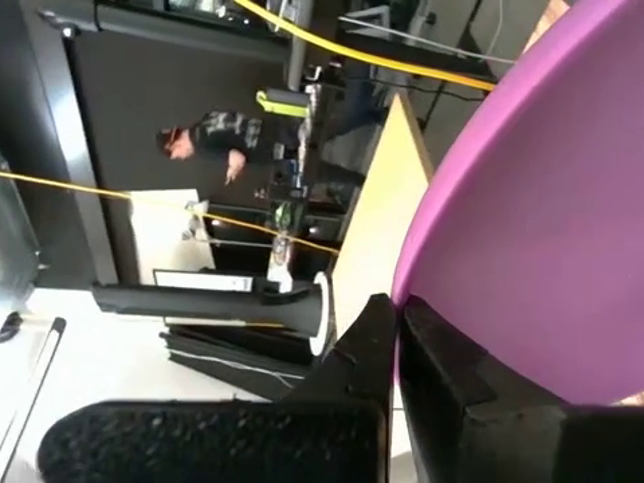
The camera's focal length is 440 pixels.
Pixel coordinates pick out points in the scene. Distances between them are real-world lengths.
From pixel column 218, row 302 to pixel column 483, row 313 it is 196 cm.
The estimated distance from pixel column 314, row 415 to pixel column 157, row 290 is 213 cm.
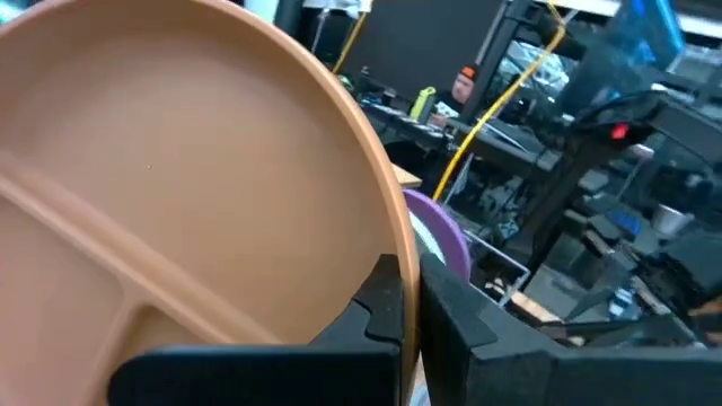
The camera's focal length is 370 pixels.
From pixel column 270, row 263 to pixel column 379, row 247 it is 4 cm.
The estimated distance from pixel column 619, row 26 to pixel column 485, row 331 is 109 cm.
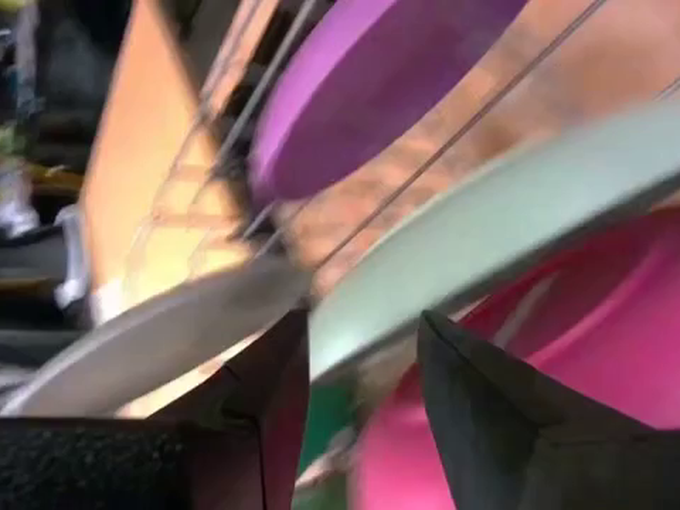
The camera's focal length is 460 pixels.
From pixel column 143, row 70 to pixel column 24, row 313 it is 278 cm.
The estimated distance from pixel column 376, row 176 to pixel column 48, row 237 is 174 cm.
